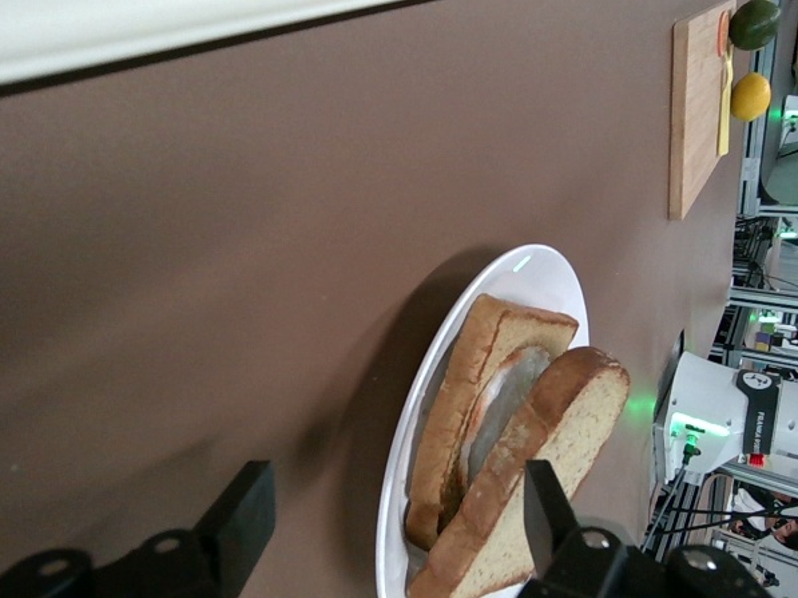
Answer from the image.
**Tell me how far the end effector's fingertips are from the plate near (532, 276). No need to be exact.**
154 mm.

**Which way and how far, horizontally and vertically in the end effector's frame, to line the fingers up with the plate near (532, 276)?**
66 mm right, 55 mm up.

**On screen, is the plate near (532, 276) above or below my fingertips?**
Above.

